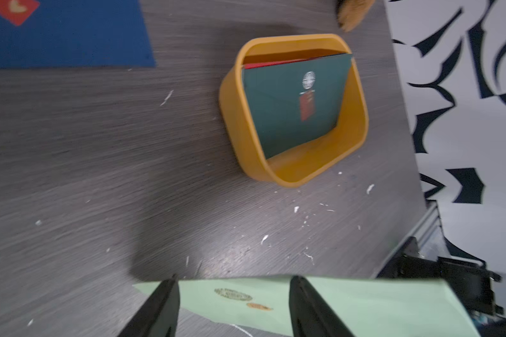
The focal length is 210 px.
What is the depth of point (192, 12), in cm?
26.4
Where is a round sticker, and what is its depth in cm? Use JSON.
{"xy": [228, 293], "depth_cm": 14.2}
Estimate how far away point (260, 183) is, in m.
0.301
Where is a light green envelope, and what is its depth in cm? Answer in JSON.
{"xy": [400, 311], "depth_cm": 10.7}
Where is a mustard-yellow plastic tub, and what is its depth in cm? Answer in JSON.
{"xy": [300, 157], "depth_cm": 33.0}
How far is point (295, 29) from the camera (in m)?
0.364
